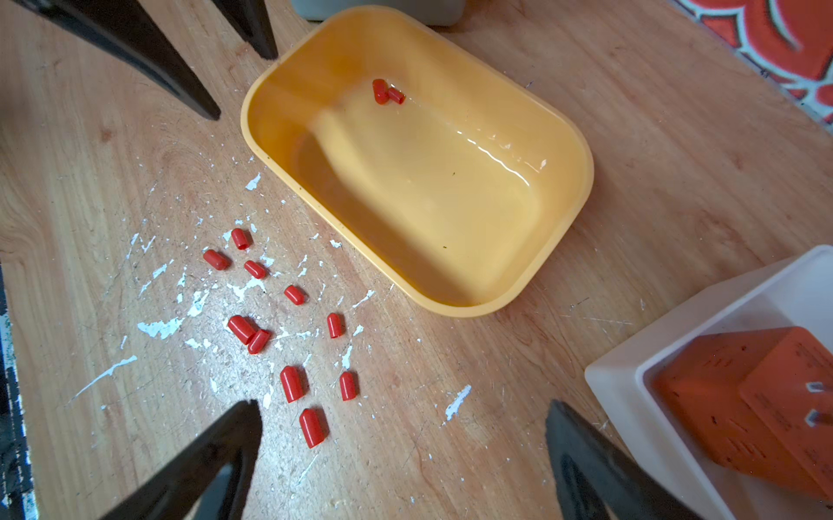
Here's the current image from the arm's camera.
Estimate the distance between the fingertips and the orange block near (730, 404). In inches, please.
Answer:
The orange block near (730, 404) is located 7.6 inches from the end effector's fingertips.
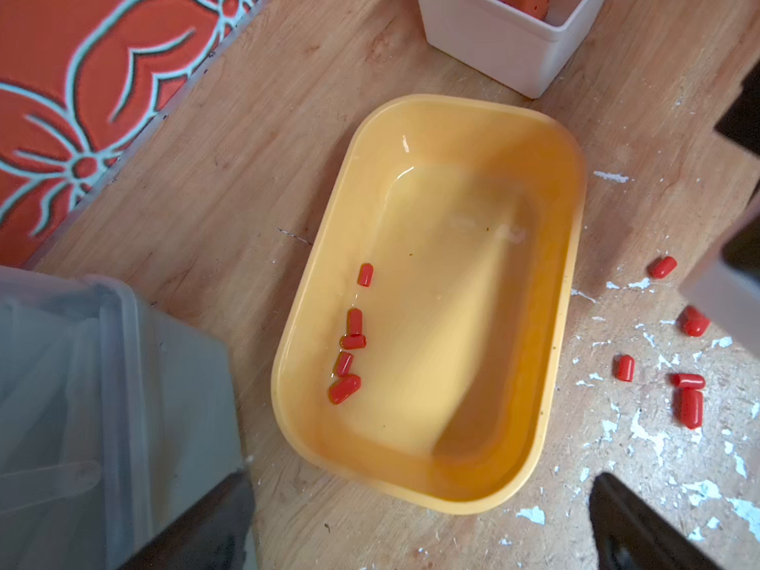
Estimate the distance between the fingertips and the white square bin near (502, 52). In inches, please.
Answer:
The white square bin near (502, 52) is located 13.0 inches from the end effector's fingertips.
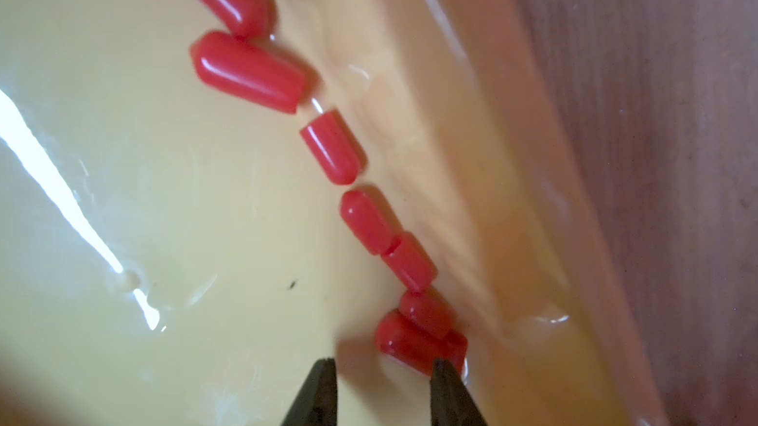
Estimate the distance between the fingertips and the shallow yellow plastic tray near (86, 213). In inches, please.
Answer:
The shallow yellow plastic tray near (86, 213) is located 3.6 inches from the end effector's fingertips.
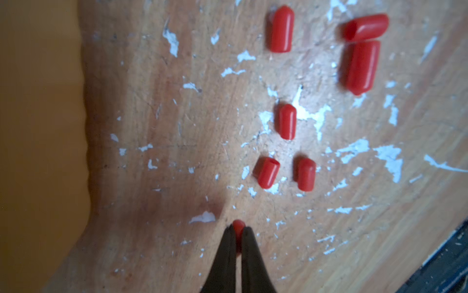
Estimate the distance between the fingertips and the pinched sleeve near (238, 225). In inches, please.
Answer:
The pinched sleeve near (238, 225) is located 0.2 inches from the end effector's fingertips.
